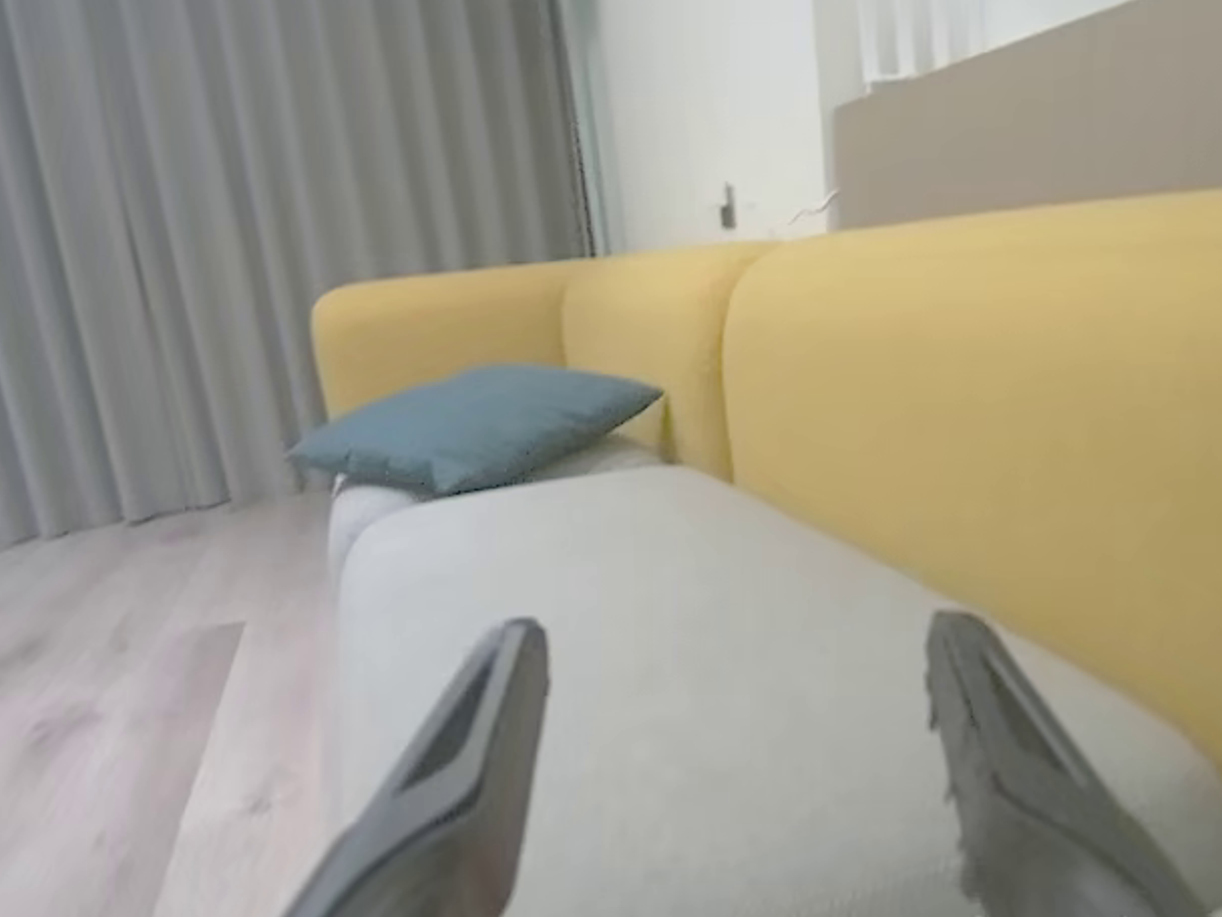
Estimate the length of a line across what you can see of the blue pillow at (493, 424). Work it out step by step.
True span ≈ 52.5 cm
Endpoints: (333, 474), (633, 382)
Span in pixels = √((633 - 333)² + (474 - 382)²) = 314 px
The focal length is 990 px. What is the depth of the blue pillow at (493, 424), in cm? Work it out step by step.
Depth = focal length × true span / span in pixels = 990 × 52.5 / 314 = 165.5 cm
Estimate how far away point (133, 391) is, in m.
3.16
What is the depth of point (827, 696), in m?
0.68
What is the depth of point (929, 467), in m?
0.99
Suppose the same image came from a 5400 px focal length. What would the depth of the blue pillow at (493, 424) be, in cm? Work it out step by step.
Depth = focal length × true span / span in pixels = 5400 × 52.5 / 314 = 902.9 cm
